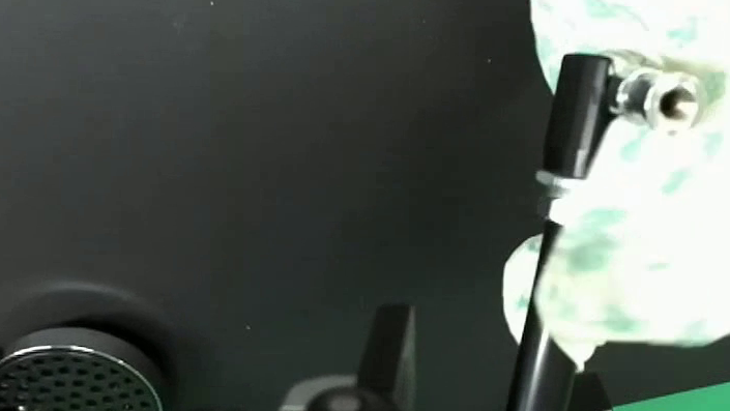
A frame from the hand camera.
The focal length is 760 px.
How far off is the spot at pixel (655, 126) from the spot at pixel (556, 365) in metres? 0.090 meters
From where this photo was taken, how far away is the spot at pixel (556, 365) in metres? 0.236 meters
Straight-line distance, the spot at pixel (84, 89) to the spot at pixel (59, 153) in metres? 0.037 meters
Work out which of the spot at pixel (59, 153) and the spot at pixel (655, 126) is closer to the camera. the spot at pixel (655, 126)
